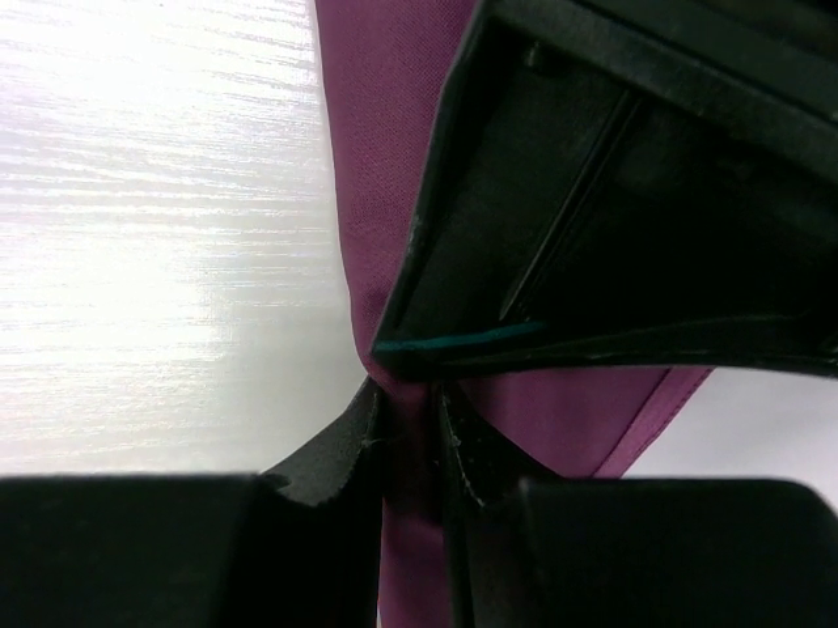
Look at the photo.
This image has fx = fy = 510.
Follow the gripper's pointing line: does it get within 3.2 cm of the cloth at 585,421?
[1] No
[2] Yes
[1] No
